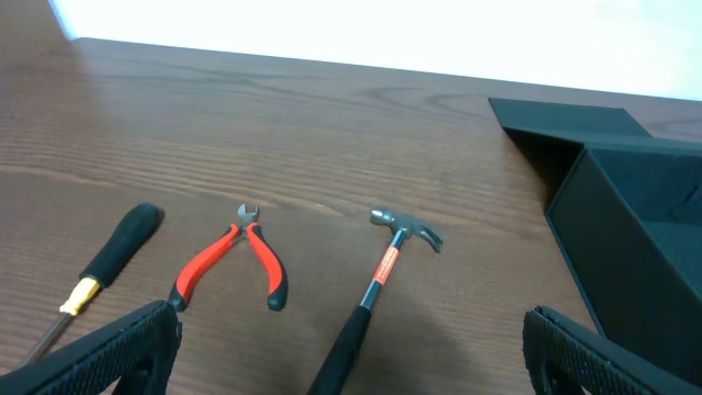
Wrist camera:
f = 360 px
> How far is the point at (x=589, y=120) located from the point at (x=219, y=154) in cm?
48.6 cm
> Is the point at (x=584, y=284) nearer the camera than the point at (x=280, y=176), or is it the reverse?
the point at (x=584, y=284)
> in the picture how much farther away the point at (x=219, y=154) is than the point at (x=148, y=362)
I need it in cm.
30.2 cm
